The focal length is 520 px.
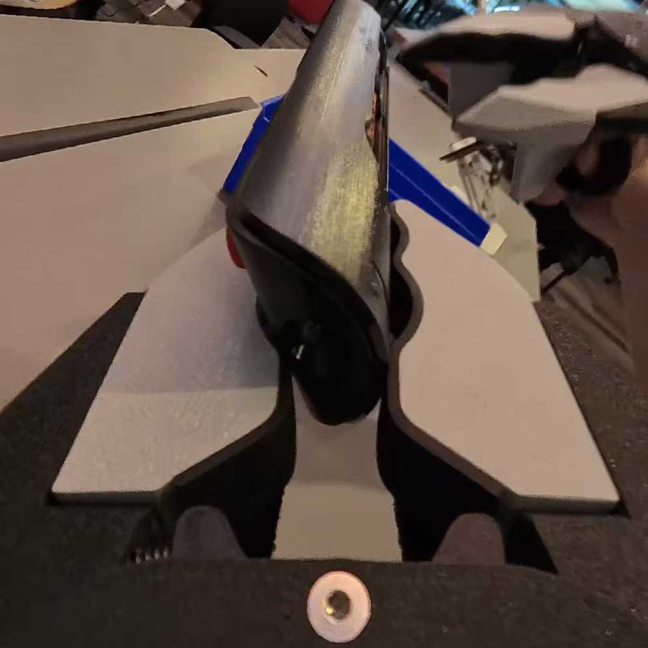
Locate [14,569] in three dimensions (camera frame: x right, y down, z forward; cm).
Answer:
(-3.2, 2.4, 6.1)

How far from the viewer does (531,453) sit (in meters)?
0.07

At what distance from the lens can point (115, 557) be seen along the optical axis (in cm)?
6.2

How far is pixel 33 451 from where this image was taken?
0.07 meters

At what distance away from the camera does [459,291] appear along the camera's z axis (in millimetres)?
96

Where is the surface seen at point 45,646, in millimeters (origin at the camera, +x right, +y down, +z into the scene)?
(-24, 27, 53)

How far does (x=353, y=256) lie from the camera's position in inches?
3.02

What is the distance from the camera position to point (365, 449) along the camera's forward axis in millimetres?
423

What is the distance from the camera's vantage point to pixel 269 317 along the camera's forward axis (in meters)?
0.08

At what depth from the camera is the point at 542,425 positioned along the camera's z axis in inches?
2.91

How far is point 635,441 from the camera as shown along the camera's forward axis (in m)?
0.07

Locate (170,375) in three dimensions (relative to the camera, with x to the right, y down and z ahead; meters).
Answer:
(-0.022, 0.006, 0.081)
